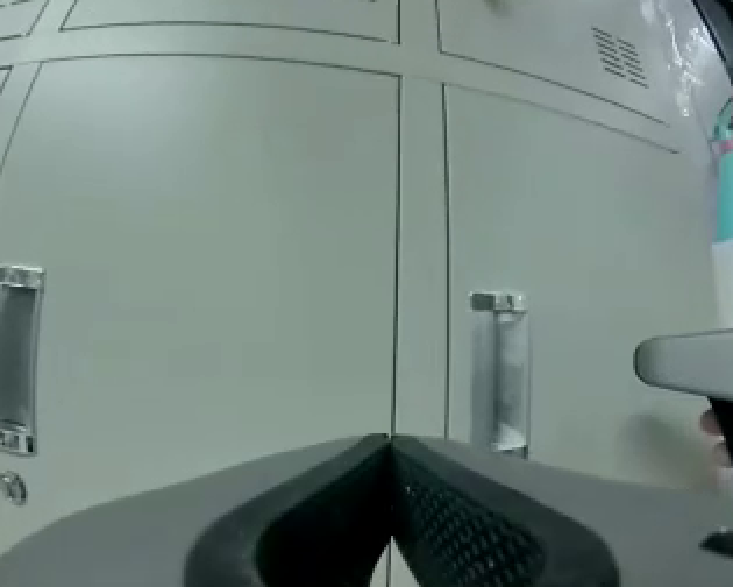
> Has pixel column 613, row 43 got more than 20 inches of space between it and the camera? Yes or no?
No.
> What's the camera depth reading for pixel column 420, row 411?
7.5 inches.
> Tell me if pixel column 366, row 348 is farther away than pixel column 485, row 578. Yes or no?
Yes.
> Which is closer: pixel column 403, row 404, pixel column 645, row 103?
Pixel column 403, row 404.
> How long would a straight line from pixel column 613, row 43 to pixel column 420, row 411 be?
15.7 inches.
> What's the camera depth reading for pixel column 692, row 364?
4.8 inches.
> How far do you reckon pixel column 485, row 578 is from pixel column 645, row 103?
15.8 inches.
